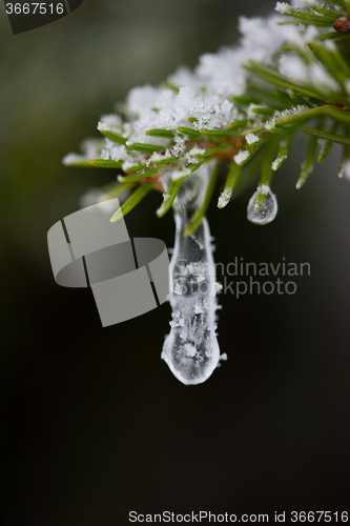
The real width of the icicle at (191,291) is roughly 0.01 m.
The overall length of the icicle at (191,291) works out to 0.05 m.
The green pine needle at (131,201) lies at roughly 0.09 m from the camera.
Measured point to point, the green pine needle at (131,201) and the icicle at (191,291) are 0.03 m apart.
